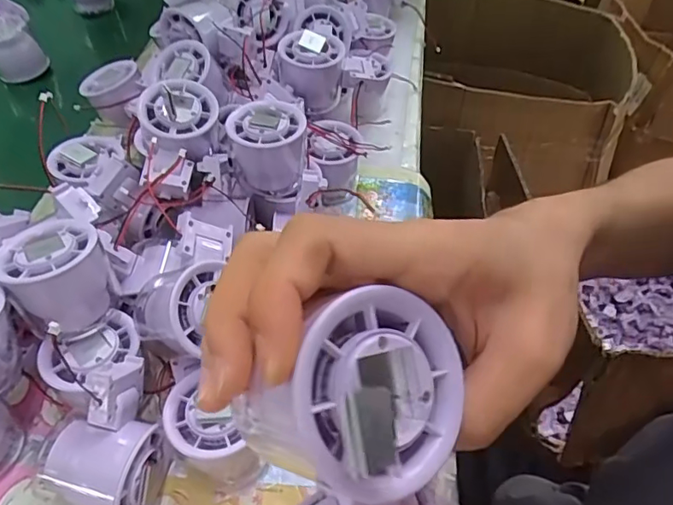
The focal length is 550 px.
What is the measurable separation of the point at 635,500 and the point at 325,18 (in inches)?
18.84

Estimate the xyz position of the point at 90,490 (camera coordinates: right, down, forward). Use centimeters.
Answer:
(-13.3, 12.9, 29.6)

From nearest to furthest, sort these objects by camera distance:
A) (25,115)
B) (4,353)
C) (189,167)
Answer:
1. (4,353)
2. (189,167)
3. (25,115)

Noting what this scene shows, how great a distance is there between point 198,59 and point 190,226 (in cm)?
20.6

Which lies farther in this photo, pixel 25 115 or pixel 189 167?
pixel 25 115

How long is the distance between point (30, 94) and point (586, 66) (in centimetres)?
102.2

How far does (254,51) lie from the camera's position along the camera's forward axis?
1.730 feet

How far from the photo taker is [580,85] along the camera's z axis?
1179 mm

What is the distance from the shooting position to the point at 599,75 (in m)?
1.156

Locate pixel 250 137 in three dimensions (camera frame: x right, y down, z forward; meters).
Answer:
(-0.063, -0.084, 0.401)

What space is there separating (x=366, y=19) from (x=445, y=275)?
1.788ft

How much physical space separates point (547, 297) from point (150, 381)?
290mm

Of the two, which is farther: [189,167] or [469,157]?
[469,157]

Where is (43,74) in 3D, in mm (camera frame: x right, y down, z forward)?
(-356, -217, 666)

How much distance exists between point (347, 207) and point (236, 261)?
0.340 metres

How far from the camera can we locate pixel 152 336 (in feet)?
1.112

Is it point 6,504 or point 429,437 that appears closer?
point 429,437

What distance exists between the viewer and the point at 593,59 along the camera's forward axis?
1.118m

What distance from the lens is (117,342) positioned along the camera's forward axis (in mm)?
343

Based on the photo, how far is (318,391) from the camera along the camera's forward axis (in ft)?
0.515

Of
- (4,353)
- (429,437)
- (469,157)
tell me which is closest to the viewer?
(429,437)

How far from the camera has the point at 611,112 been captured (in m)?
0.853

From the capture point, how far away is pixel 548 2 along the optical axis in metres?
1.048
